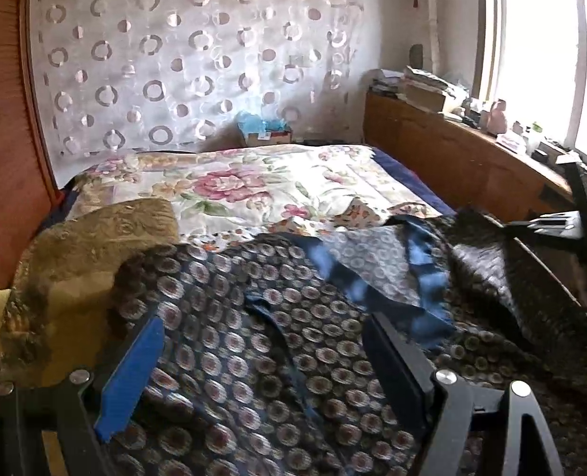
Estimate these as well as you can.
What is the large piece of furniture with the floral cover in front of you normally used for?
Sleeping or resting
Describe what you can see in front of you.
A dark garment with a circle pattern and blue trim is spread out in front of a bed with a floral cover, with a cluttered wooden ledge by a window on the right and gripper fingers in the foreground.
I'm wondering how far the point at x=89, y=256 is from the point at x=88, y=40. Answer in a sentence.
The estimated distance from the point at x=89, y=256 to the point at x=88, y=40 is 1.889 m.
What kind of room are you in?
A bedroom
